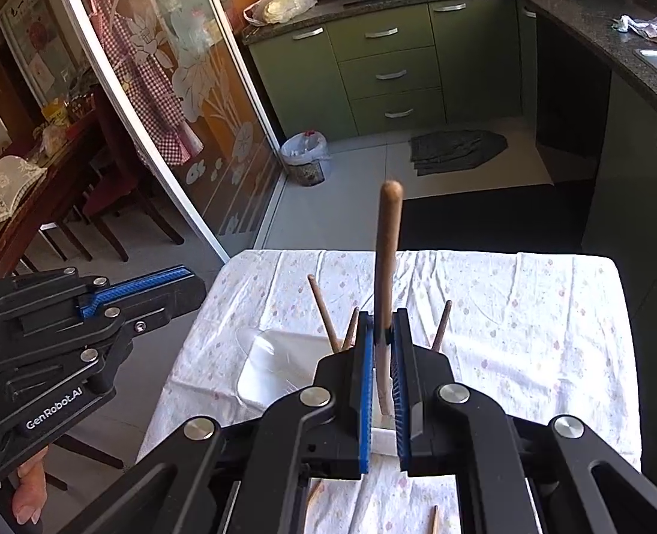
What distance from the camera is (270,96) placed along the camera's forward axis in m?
1.744

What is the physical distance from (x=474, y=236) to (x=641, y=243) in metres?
0.738

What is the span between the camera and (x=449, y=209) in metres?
1.466

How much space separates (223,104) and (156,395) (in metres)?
1.260

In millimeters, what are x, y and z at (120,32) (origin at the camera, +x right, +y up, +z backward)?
(-680, 697, -845)

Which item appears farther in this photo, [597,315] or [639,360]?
[639,360]

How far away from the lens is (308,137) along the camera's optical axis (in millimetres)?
1844

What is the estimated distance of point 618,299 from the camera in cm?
34.2

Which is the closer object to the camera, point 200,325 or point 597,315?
point 597,315

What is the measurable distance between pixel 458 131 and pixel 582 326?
169.2 cm

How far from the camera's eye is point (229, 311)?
53.5 centimetres

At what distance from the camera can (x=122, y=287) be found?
0.152m

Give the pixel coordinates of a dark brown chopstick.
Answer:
(387, 236)

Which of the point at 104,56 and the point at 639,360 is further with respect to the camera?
the point at 104,56

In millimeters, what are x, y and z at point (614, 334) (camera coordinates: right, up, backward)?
(317, -85, -320)

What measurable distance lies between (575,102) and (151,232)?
227.4cm

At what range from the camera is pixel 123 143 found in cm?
143.8

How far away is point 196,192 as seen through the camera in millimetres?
1265
